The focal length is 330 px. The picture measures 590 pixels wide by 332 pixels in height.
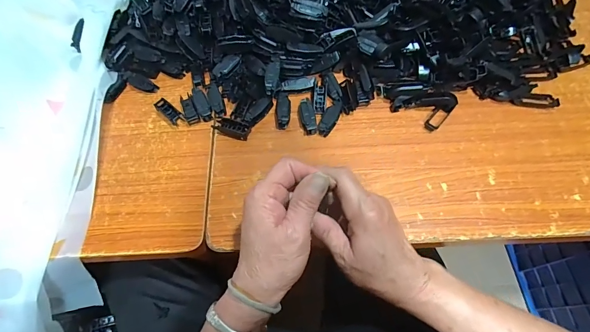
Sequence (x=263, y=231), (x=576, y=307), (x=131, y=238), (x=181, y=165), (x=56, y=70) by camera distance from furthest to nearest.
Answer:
(x=576, y=307) → (x=56, y=70) → (x=181, y=165) → (x=131, y=238) → (x=263, y=231)

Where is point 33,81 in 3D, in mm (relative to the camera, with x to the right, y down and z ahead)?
(-344, -111, 430)

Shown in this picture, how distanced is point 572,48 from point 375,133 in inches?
11.92

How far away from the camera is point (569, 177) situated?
1.250 feet

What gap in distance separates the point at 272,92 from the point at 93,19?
0.278m

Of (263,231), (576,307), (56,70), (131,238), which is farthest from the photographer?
(576,307)

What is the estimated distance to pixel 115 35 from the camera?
0.469m

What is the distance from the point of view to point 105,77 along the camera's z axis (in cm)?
44.0

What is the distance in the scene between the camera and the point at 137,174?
40.8 cm

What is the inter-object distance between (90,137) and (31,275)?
17.0cm

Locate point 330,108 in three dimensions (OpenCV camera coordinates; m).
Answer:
(0.046, -0.074, 0.422)

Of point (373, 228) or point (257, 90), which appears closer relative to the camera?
point (373, 228)

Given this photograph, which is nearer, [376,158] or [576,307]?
[376,158]

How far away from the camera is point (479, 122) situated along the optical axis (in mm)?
420

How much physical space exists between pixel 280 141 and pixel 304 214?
0.173 m

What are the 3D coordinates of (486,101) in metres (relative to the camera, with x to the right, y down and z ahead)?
(0.255, -0.086, 0.436)

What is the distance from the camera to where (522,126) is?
1.365ft

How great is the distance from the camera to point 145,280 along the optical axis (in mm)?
489

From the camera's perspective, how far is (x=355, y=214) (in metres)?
0.276

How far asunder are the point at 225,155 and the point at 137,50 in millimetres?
202

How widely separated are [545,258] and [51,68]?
1057 mm

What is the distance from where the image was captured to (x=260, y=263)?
257mm

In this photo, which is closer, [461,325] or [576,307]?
[461,325]
